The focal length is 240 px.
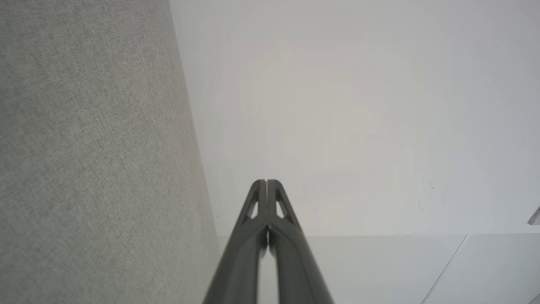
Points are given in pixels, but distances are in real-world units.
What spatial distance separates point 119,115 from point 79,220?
8.7cm

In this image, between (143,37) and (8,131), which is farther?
(143,37)

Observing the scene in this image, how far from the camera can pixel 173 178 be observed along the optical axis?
289 mm

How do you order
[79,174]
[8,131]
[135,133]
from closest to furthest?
1. [8,131]
2. [79,174]
3. [135,133]

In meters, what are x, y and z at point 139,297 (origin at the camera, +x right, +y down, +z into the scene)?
(-0.125, 0.139, 0.223)

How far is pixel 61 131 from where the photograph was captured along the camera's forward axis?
145mm

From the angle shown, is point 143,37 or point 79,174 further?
point 143,37

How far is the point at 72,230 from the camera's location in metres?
0.15

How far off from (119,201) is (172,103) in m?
0.14

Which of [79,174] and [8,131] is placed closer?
[8,131]

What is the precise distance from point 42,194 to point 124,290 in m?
0.12

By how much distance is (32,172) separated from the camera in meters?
0.13

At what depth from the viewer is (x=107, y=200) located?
18.5 cm

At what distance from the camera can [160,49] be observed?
26.9 cm

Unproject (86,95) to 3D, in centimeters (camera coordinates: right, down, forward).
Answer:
(-13.1, -4.0, 16.4)

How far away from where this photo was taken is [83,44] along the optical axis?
16.0 cm

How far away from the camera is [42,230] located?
5.26 inches

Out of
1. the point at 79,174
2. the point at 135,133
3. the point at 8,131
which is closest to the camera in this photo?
the point at 8,131

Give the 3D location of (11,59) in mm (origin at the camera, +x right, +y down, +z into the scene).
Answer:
(-135, -48, 114)

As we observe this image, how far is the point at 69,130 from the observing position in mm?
151

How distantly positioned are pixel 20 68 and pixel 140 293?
209mm

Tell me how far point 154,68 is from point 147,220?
161 mm

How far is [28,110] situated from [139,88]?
108 mm
